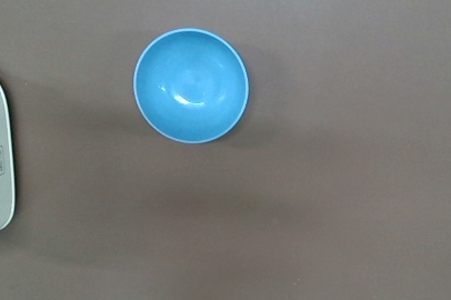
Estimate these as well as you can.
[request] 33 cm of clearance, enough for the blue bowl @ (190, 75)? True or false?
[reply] True
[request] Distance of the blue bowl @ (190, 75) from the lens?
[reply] 54.5 cm
